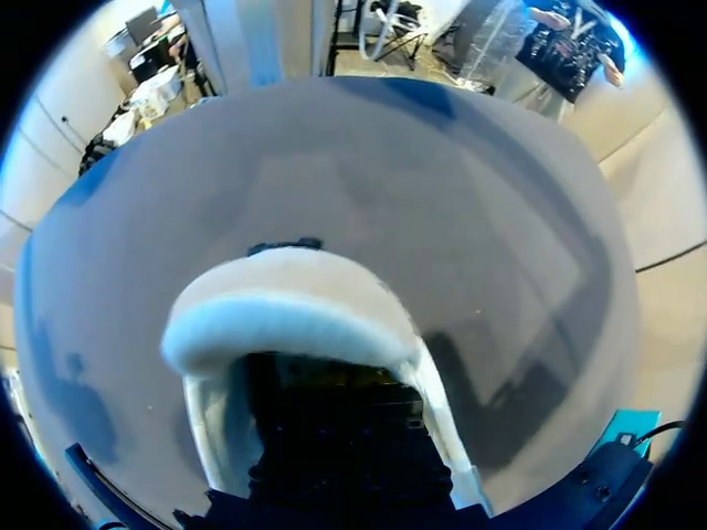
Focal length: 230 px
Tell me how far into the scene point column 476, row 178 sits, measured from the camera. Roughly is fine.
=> 0.19 m
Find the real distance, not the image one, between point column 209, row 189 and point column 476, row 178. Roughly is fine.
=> 0.24 m
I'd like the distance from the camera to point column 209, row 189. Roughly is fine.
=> 0.15 m
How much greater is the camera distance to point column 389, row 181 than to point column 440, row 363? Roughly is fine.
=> 0.03 m
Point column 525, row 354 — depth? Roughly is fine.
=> 0.15 m
